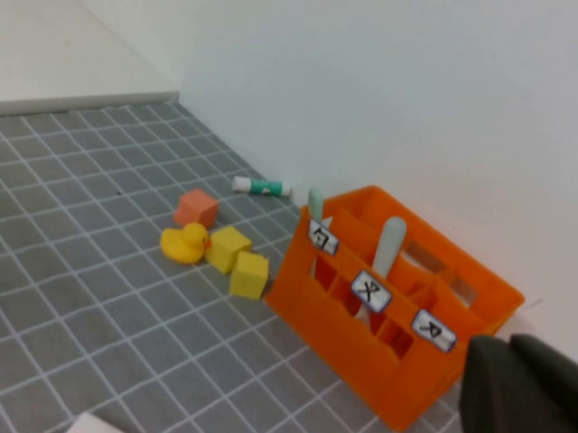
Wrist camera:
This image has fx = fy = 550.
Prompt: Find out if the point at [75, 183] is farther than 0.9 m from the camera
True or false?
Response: False

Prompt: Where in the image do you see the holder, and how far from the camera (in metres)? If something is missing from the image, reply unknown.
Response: [360, 347], 0.52 m

